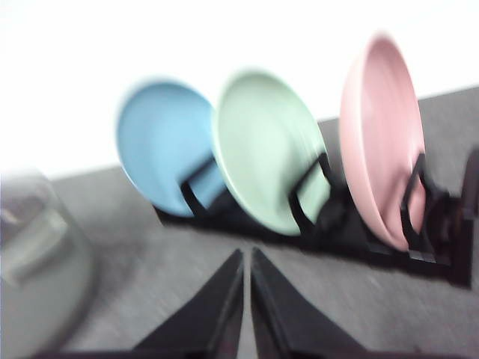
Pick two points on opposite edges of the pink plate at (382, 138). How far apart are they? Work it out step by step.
Actual span: about 17.8 cm
Edges: (370, 42), (393, 246)
Apparent span = sqrt((393 - 370)^2 + (246 - 42)^2) = 205 px
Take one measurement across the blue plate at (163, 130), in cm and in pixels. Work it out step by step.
Actual span: about 13.7 cm
Edges: (117, 130), (206, 158)
Apparent span = sqrt((206 - 117)^2 + (158 - 130)^2) = 93 px
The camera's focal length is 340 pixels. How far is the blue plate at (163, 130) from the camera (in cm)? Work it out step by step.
Depth = focal length * actual span / apparent span = 340 * 13.7 / 93 = 50.1 cm
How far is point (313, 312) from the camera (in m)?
0.082
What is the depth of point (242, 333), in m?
0.293
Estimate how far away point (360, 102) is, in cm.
24.0
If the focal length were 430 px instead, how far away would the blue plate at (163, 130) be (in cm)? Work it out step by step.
Depth = focal length * actual span / apparent span = 430 * 13.7 / 93 = 63.3 cm
